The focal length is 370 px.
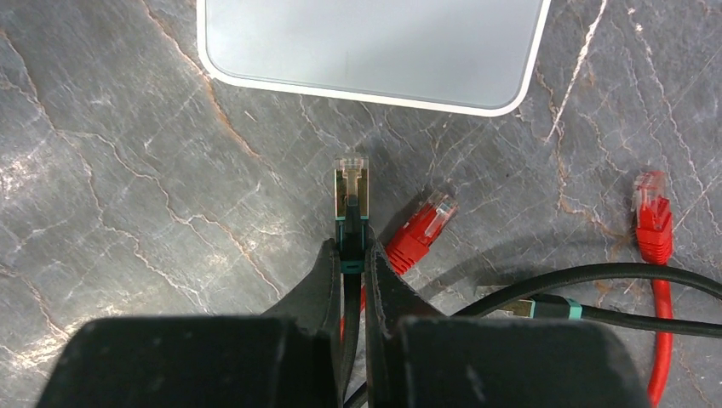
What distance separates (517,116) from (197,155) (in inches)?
4.92

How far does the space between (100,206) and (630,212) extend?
223 mm

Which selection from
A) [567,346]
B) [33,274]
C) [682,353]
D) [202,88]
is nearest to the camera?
[567,346]

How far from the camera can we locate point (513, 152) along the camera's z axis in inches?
5.82

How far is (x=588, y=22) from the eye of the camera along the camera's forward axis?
0.132m

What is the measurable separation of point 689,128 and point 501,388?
176 mm

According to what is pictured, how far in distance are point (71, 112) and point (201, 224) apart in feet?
0.200

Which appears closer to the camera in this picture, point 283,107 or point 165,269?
point 283,107

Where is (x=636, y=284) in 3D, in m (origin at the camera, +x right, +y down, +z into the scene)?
(0.132, 0.038, 0.173)

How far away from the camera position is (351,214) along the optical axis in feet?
0.425

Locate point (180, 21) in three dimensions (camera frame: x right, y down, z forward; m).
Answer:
(-0.061, -0.063, 0.125)

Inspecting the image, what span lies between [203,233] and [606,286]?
0.608ft

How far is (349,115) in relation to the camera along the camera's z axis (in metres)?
0.139

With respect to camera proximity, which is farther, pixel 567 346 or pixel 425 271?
pixel 425 271

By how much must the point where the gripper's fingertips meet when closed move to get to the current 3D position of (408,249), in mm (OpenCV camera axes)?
(21, 1, 1)

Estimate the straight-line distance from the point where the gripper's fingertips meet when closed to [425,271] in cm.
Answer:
3.6

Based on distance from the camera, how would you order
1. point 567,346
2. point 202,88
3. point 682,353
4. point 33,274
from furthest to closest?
1. point 682,353
2. point 33,274
3. point 202,88
4. point 567,346

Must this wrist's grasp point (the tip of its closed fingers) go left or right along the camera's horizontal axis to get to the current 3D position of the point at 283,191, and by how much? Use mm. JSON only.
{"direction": "left", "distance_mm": 29}

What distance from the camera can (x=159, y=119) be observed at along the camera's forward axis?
13.6 centimetres

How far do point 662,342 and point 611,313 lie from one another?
0.040 metres

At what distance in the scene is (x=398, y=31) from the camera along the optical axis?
0.112 m

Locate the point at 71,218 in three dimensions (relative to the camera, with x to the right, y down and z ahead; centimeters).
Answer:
(-11.6, 0.5, 14.7)

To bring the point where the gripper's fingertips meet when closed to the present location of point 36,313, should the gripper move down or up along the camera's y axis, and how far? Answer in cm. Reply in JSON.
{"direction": "down", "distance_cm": 3.0}

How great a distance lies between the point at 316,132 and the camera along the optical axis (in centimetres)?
14.1

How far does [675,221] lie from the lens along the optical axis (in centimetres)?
16.3

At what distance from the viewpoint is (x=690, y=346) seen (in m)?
0.188

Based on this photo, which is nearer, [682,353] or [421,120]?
[421,120]
